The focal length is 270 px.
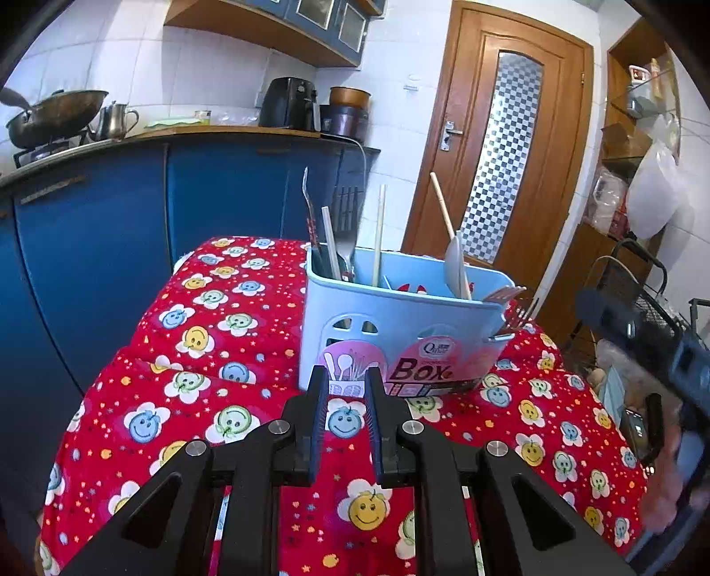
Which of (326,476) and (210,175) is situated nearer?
(326,476)

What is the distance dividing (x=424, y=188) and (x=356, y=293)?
1.446 m

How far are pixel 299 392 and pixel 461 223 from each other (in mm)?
1465

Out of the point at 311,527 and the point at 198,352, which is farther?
the point at 198,352

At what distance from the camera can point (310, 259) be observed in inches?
7.28

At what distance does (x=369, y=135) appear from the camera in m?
1.389

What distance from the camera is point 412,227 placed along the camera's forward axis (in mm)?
1533

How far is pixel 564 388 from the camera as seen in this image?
0.849 ft

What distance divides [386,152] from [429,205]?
39.6 centimetres

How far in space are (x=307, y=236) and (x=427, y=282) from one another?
101.7 centimetres

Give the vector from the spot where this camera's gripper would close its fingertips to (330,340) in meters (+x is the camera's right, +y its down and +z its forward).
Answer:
(-0.013, -0.009, 0.062)

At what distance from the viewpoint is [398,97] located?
120.9 cm

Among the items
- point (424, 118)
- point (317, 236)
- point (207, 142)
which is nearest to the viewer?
point (317, 236)

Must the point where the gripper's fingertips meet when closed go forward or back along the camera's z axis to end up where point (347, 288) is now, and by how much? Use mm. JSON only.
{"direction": "forward", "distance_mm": 38}

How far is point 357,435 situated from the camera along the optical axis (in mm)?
192

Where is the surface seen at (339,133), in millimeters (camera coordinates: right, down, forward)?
(-48, -879, 1220)

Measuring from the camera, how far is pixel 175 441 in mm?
151

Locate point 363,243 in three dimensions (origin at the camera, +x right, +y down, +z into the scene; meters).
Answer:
(0.091, -0.383, 1.715)

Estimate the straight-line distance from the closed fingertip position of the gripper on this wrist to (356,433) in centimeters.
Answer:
9.0

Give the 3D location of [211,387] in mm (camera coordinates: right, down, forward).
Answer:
(-115, 70, 201)

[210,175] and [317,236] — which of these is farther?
[210,175]

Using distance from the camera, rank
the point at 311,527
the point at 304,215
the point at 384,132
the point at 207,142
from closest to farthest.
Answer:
the point at 311,527, the point at 207,142, the point at 304,215, the point at 384,132

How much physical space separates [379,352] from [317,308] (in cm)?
5.6

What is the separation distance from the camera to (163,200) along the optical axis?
0.499 m

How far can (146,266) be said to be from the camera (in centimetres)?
52.6

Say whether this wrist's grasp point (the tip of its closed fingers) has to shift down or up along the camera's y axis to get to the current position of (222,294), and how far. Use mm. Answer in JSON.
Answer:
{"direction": "up", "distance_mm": 46}
